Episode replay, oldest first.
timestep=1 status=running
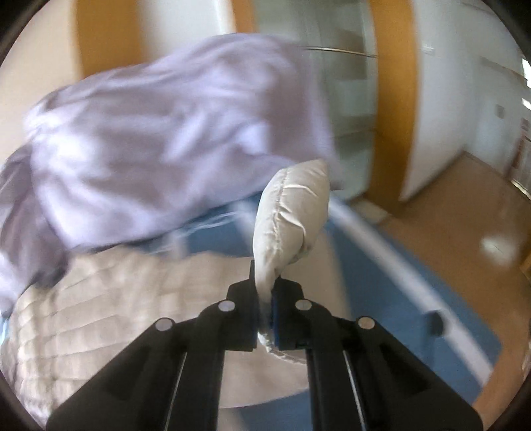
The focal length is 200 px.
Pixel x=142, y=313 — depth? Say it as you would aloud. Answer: eight inches
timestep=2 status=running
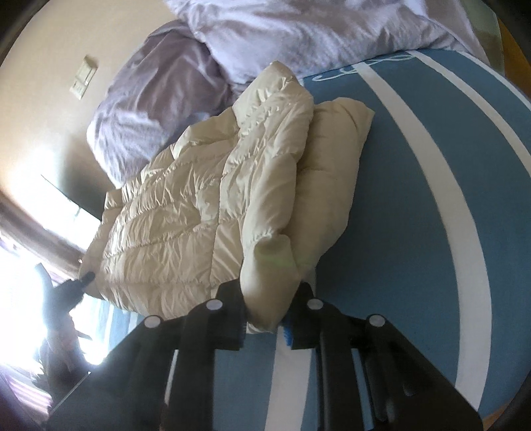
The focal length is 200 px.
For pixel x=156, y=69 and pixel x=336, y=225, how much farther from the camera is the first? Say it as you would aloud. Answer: nine inches
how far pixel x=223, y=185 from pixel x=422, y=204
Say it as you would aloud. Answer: seven inches
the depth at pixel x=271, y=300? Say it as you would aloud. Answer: three inches
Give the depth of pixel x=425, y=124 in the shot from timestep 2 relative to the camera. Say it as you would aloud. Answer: six inches
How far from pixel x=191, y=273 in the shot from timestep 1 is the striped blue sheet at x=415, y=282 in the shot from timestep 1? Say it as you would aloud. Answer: eleven inches
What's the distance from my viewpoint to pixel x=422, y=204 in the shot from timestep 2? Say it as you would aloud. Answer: five inches
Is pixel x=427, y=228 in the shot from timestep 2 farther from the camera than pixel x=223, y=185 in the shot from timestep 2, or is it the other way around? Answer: pixel x=223, y=185 in the shot from timestep 2
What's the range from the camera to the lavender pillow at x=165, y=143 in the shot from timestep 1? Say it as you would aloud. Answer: eleven inches
